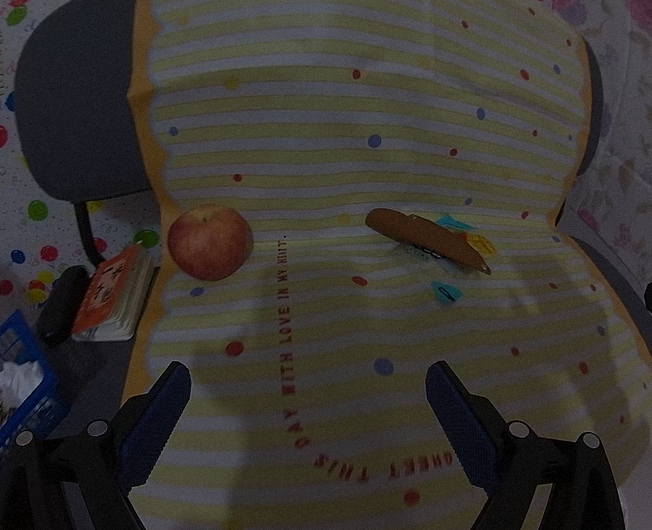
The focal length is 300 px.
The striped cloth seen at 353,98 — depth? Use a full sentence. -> Relative to the camera, the striped cloth seen at 353,98 sits at a depth of 247 mm.
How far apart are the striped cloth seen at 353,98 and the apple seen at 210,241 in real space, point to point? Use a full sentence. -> The direct distance between the striped cloth seen at 353,98 and the apple seen at 210,241 works out to 185 mm.
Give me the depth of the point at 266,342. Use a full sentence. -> In this image, the depth of the point at 266,342 is roughly 228 mm.
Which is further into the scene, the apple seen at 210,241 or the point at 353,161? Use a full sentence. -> Of the apple seen at 210,241 and the point at 353,161, the more distant from the viewpoint is the point at 353,161.
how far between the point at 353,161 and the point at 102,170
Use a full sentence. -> The distance separating the point at 353,161 and the point at 102,170 is roughly 268 mm.
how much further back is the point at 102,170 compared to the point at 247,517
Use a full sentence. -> Along the depth axis, the point at 102,170 lies beyond the point at 247,517 by 113 mm.
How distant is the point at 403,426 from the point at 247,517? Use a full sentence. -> Measured point to point, the point at 247,517 and the point at 403,426 are 116 mm apart.
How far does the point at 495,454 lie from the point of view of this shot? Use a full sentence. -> The distance from the camera to the point at 495,454 is 58 mm.
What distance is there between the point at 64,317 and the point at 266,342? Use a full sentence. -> distance from the point at 64,317 to the point at 266,342 is roughly 219 mm
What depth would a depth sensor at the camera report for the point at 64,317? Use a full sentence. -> Along the camera's viewing axis, the point at 64,317 is 216 mm out.
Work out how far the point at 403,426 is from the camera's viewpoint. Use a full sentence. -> Measured from the camera, the point at 403,426 is 168 mm away.
